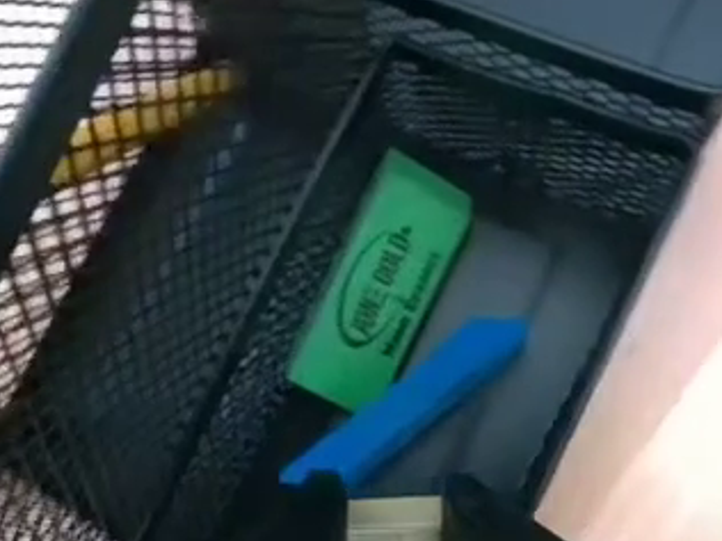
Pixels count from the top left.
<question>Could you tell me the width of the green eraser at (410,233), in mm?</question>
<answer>The green eraser at (410,233): about 19 mm.</answer>
